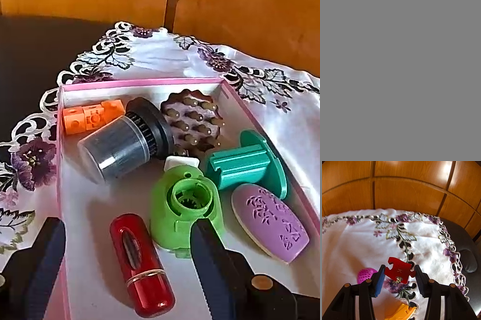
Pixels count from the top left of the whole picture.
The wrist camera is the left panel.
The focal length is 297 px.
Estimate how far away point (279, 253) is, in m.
0.183
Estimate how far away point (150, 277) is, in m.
0.165
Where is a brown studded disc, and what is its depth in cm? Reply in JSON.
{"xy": [194, 119], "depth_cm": 24.5}
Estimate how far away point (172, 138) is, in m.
0.232
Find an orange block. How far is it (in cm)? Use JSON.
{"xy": [93, 116], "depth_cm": 27.5}
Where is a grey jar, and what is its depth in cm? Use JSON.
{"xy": [119, 145], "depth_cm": 22.4}
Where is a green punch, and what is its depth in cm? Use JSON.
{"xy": [184, 207], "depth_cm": 18.3}
